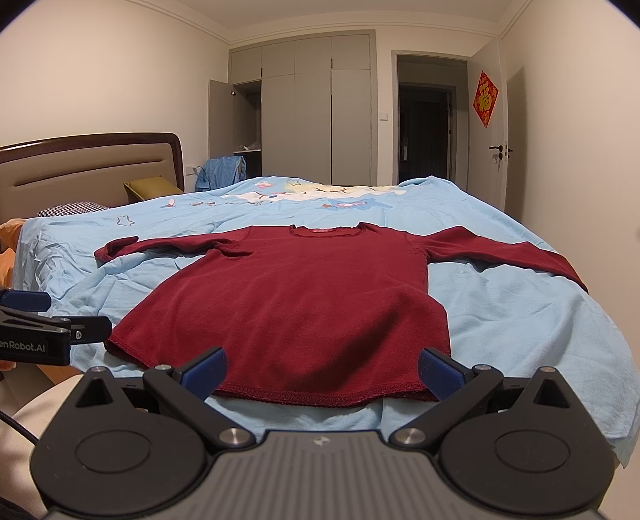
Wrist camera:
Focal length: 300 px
What's the camera depth reading for the spot at pixel (135,316) in m? Digits only.
=> 0.34
Is the spot at pixel (520,69) nearer to the camera than the spot at pixel (274,43), or the other way round?
=> spot at pixel (520,69)
How much more depth does the spot at pixel (412,126) have than the spot at pixel (208,236) in m? Digits only.
=> 3.30
Check whether the distance from the camera to the spot at pixel (134,125) is below 3 m. (Y/N)
=> Y.
From where this photo was taken, how far away is the spot at pixel (466,253) in m? Digits only.
=> 0.50
